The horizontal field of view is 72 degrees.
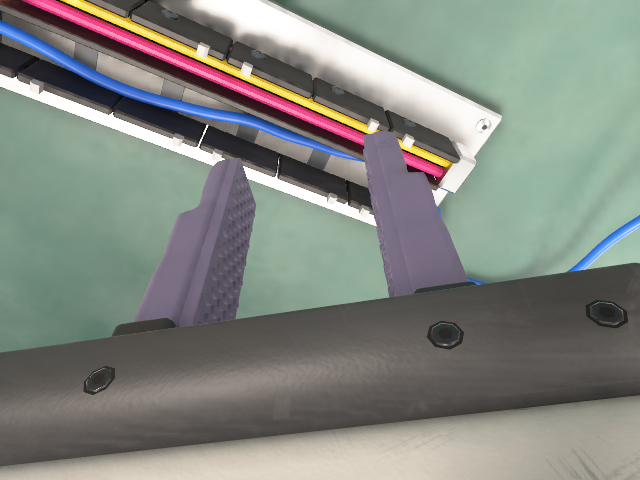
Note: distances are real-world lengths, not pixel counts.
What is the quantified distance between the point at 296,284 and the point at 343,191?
0.328 feet

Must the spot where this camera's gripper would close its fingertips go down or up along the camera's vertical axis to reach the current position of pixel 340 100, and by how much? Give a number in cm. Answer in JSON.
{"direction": "up", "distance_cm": 4.1}

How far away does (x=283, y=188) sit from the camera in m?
0.253

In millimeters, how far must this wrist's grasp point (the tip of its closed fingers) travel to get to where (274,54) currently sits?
88

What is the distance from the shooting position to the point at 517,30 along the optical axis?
0.211 m

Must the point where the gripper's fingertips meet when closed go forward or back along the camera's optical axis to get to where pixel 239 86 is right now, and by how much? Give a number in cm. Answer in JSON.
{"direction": "forward", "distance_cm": 5.1}

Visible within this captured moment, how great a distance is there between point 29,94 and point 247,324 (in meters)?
0.217

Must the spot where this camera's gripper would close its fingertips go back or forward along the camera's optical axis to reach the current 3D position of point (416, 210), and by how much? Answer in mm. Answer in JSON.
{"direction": "back", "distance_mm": 47}

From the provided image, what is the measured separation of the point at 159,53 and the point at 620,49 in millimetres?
220

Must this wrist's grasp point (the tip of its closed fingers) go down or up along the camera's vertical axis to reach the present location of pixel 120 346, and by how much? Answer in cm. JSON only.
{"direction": "down", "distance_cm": 4.0}

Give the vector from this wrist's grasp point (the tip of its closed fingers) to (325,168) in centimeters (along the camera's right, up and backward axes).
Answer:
(0.8, 1.6, -9.0)

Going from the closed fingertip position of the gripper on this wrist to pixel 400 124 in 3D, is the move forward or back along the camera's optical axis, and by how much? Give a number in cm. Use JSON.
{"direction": "forward", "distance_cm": 6.5}

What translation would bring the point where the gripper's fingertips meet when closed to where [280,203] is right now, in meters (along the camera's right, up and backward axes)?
(-0.020, -0.001, -0.118)

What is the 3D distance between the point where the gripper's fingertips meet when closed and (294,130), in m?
0.064

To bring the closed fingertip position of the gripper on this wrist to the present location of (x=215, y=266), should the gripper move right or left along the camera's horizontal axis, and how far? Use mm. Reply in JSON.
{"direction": "left", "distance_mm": 21}

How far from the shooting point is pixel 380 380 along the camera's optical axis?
5.6 centimetres

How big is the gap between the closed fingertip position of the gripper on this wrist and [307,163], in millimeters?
90

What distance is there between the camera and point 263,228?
11.04 inches

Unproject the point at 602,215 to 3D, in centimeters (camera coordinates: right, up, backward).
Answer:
(17.9, 1.6, -27.9)

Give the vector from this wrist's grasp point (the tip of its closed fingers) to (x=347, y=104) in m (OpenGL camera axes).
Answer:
(0.017, 0.039, -0.052)
